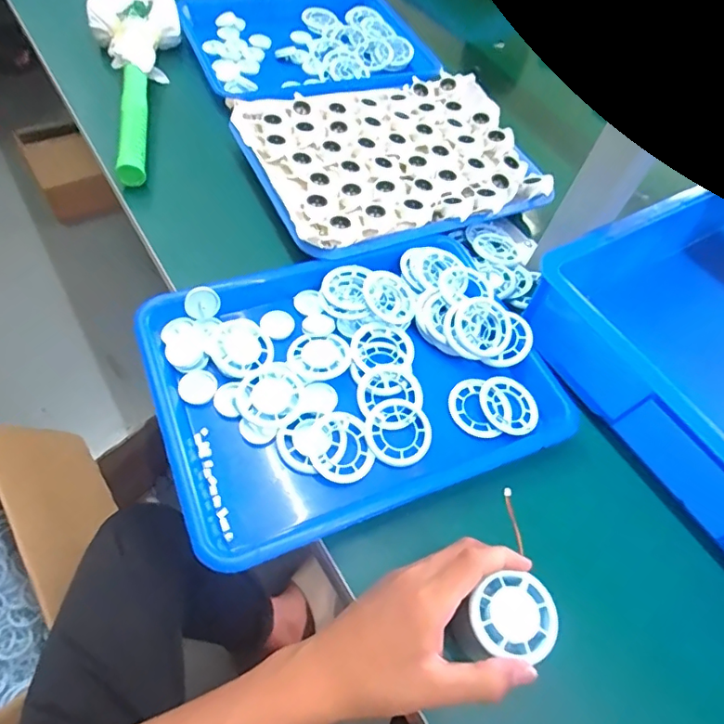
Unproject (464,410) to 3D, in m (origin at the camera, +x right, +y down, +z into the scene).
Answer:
(0.093, 0.044, 0.473)

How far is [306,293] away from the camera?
1.706 ft

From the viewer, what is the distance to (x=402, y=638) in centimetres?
31.3

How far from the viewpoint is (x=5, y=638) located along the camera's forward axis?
84.9 cm

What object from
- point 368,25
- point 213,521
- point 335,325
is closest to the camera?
point 213,521

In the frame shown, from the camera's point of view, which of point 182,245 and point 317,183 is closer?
point 317,183

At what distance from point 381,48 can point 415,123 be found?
21.4 cm

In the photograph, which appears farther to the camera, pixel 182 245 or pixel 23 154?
pixel 23 154

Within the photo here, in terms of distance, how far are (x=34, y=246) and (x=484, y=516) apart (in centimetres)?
154.2

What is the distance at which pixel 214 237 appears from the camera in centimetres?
64.5

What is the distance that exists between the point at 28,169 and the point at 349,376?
1.459 meters

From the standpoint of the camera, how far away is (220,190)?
640 millimetres

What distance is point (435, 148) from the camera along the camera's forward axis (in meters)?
0.632

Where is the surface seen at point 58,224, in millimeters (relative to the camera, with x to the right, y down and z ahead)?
(-884, -401, 1523)

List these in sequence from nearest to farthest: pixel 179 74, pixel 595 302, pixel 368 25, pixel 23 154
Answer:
1. pixel 595 302
2. pixel 179 74
3. pixel 368 25
4. pixel 23 154

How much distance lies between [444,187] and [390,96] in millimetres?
184

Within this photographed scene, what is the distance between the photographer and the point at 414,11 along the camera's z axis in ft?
4.402

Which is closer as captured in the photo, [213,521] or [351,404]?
[213,521]

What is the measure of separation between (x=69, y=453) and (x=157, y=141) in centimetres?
50.3

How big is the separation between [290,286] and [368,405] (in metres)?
0.148

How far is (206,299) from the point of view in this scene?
478mm

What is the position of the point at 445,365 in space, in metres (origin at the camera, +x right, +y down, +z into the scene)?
(0.078, 0.003, 0.493)

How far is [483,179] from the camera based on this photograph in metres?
0.620
